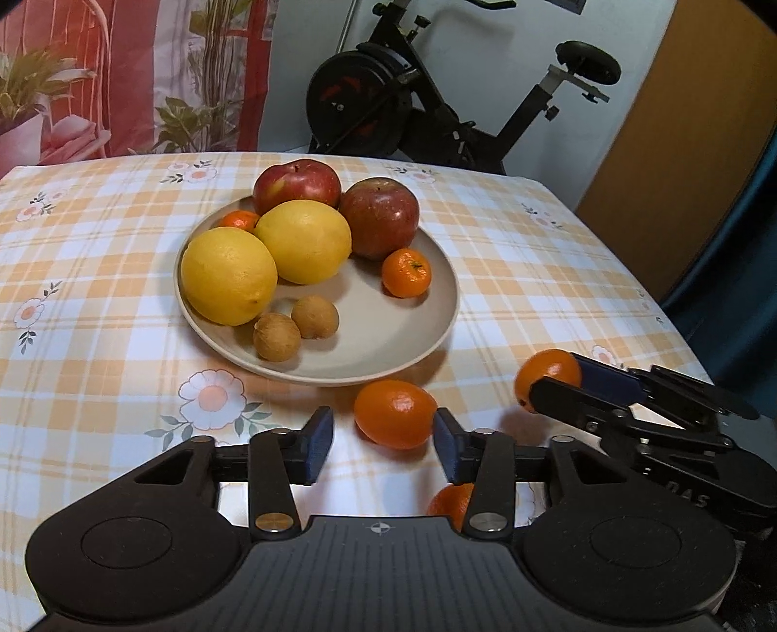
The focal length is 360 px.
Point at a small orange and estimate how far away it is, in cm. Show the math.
Location: (392, 411)
Endpoints: (386, 447), (400, 381)
Span in the image = √((400 - 386)² + (447 - 381)²) = 67 px
Physical span ≈ 3.4 cm
Distance = focal length × physical span / span in the image = 360 × 3.4 / 67 = 18.3 cm
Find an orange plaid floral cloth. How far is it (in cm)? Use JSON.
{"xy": [106, 374], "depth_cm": 17.3}
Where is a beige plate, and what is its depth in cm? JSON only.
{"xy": [384, 334], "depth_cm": 24.2}
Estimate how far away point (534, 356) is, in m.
0.190
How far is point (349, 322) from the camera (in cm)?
24.1
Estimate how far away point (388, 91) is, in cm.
104.8
